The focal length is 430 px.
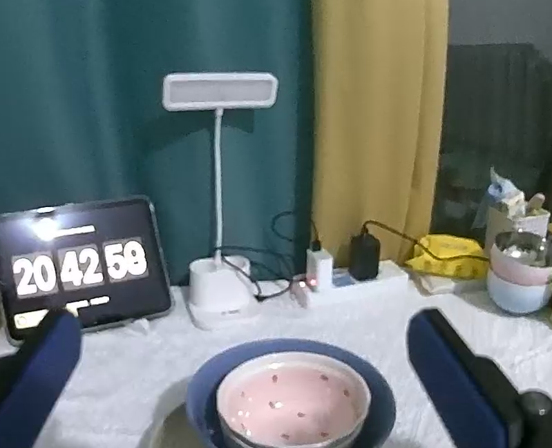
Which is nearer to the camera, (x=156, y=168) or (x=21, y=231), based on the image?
(x=21, y=231)

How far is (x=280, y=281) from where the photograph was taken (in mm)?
727

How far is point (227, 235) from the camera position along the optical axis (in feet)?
2.197

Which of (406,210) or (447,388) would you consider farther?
(406,210)

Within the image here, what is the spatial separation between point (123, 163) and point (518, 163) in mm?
1254

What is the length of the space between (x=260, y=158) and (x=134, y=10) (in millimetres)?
300

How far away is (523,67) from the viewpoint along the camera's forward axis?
115.3cm

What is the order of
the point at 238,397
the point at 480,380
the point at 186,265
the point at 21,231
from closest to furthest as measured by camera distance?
the point at 480,380 → the point at 238,397 → the point at 21,231 → the point at 186,265

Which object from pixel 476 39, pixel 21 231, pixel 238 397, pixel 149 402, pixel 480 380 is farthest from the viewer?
pixel 476 39

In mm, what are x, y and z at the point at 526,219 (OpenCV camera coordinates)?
(452, -1, 671)

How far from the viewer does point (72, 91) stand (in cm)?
55.6

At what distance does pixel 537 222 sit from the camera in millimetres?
677

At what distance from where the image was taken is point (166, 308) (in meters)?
0.604

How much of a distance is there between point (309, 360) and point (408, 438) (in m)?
0.149

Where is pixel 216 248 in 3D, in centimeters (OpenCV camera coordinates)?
(-9.0, 3.7, 64.4)

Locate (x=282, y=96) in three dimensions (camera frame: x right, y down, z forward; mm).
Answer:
(13, -201, 649)

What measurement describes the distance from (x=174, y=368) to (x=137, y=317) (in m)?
0.116

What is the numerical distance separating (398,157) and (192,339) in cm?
42.6

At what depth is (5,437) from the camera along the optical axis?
0.064 m

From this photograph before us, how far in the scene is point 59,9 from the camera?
50.0cm

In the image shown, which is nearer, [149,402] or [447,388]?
[447,388]

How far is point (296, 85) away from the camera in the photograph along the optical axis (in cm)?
65.0

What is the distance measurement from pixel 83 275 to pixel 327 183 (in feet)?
1.297
